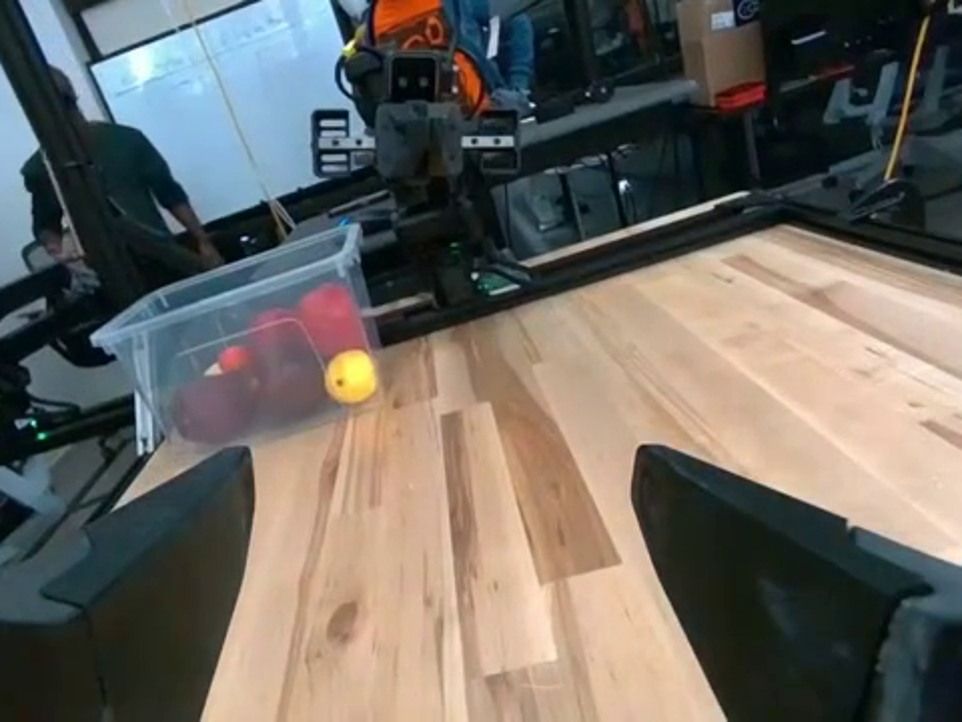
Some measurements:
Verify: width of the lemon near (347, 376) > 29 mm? yes
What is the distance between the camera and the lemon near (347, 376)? It's roughly 24.4 in from the lens.
